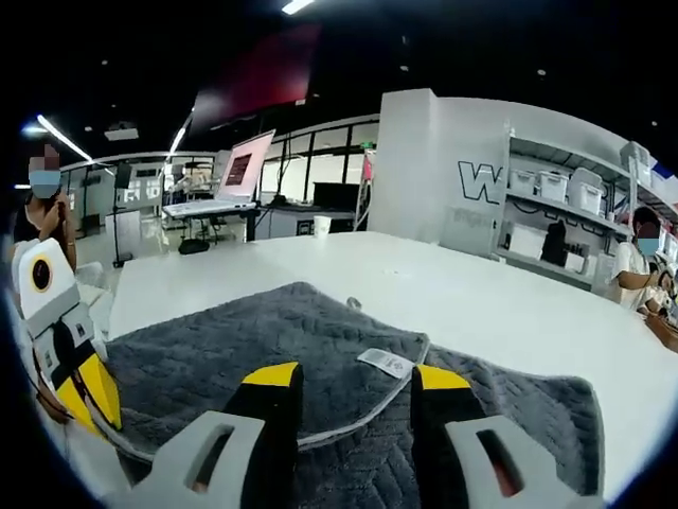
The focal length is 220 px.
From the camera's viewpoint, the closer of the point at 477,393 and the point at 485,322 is the point at 477,393.
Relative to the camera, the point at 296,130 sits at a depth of 443.5 cm.
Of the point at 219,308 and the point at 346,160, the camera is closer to the point at 219,308.
